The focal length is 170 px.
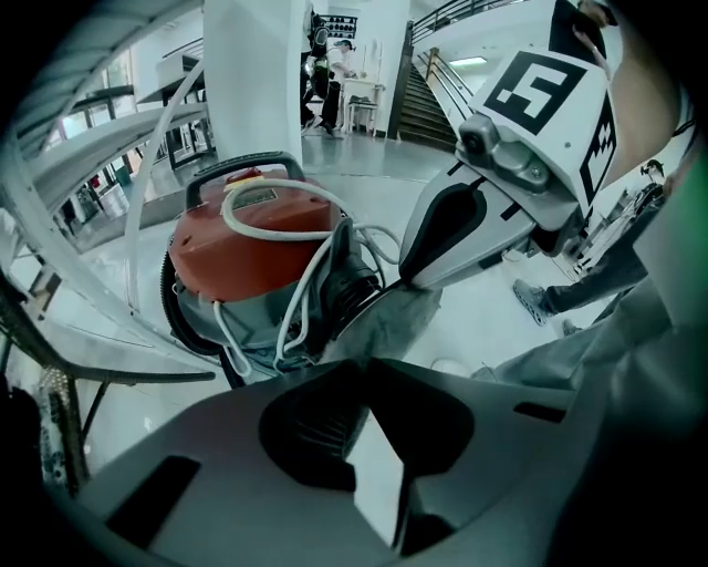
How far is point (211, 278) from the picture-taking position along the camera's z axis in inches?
4.63

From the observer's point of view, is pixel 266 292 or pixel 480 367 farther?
pixel 480 367

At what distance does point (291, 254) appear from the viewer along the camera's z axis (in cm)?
14.0

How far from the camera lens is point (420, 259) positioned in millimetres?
133

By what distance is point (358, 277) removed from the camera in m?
0.15

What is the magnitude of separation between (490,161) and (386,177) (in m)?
0.63

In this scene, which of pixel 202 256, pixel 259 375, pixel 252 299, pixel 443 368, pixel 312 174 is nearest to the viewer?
pixel 202 256

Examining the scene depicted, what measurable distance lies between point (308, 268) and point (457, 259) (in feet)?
0.39

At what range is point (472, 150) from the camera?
0.09 metres

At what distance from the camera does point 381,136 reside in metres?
1.68

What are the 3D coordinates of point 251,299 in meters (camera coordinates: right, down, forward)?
(-0.101, 0.017, 0.146)

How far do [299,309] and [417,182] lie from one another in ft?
2.39

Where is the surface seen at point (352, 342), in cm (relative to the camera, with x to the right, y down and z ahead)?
(-0.3, 4.2, 11.2)

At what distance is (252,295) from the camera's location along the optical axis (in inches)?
5.66

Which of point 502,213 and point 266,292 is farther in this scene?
point 266,292

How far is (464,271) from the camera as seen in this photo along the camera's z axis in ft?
0.36

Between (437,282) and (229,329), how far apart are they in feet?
0.66
